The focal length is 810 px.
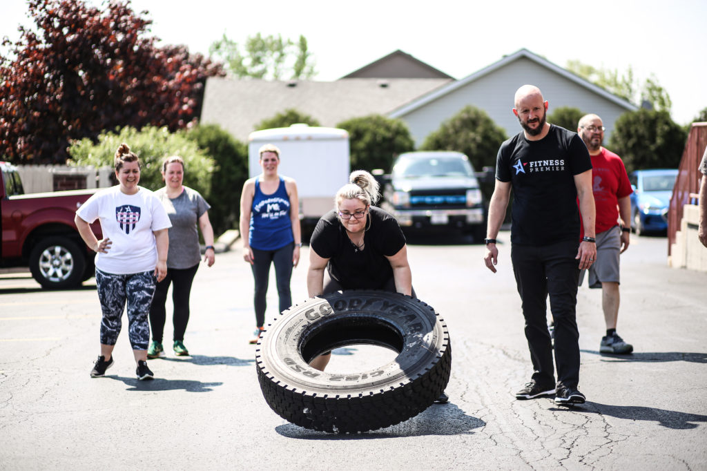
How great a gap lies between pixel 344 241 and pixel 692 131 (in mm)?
9882

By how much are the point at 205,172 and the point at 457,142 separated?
35.3 ft

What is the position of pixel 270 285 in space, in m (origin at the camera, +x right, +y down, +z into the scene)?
(-1.23, 0.75, 12.12)

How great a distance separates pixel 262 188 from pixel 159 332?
5.57 feet

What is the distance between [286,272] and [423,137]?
26414 millimetres

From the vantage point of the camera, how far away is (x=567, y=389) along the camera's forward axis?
17.5 feet

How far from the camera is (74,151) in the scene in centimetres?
1764

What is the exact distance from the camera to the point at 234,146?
2412 cm

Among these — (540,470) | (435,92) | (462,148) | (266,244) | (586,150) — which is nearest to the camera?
(540,470)

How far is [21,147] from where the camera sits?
19172 mm

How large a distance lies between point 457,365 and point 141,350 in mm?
2568

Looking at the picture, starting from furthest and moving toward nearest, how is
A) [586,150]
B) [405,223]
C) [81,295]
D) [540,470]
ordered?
[405,223] > [81,295] > [586,150] > [540,470]

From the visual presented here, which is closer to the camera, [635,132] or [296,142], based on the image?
[296,142]

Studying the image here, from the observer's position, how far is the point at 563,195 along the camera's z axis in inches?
218

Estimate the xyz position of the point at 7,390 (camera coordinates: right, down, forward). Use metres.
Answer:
(-2.61, 1.17, 6.12)

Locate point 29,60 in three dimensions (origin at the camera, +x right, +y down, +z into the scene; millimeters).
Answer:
(-7777, -4199, 19469)

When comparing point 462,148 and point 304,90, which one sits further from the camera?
point 304,90

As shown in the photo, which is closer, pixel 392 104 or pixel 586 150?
pixel 586 150

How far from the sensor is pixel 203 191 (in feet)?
63.0

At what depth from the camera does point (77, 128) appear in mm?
19922

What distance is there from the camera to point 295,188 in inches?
316

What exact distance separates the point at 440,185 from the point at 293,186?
11247mm

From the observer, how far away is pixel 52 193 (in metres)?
12.5
